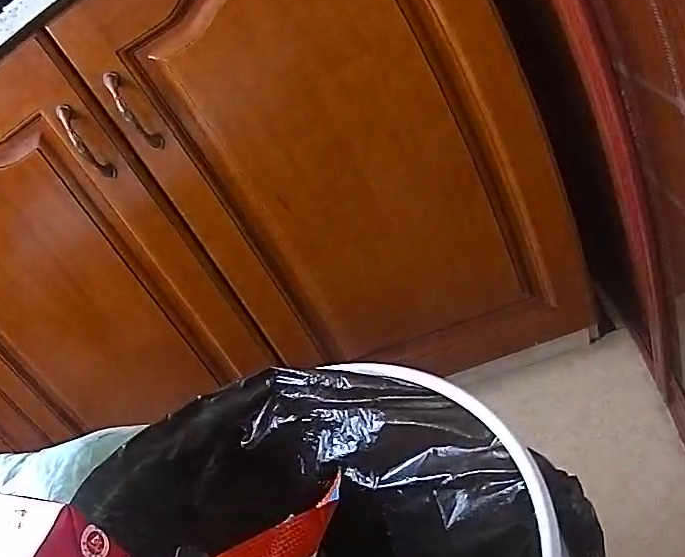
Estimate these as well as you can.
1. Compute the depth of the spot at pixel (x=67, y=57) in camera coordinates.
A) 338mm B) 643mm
B)
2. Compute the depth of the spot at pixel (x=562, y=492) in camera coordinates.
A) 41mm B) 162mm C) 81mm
B)
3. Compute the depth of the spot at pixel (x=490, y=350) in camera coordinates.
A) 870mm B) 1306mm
A)
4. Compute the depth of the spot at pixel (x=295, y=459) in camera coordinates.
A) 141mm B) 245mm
B)
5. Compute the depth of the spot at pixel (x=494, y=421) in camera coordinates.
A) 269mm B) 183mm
B)
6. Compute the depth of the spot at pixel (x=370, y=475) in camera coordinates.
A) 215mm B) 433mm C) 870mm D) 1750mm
A)
